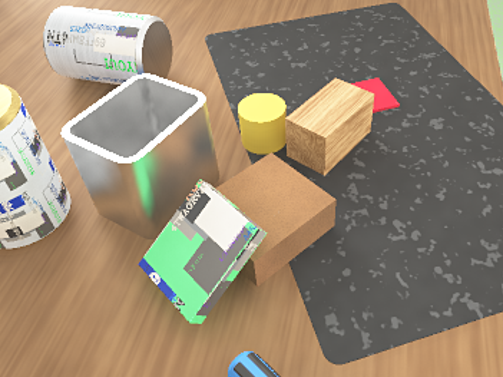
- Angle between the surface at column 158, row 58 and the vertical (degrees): 0
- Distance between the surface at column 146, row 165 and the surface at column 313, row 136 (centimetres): 14.0
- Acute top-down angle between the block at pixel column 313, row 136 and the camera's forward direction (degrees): 46
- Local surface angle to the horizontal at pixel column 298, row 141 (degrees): 90
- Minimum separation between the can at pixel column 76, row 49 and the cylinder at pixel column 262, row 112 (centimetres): 11.5
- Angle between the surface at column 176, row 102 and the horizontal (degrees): 90
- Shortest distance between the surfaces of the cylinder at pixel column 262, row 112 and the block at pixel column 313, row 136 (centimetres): 1.0
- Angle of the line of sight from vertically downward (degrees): 44
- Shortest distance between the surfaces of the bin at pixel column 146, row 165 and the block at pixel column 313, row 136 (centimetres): 6.3
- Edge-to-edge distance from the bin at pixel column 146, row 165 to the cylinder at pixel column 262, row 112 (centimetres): 3.6
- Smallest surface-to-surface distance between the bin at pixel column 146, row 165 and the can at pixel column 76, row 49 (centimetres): 7.9
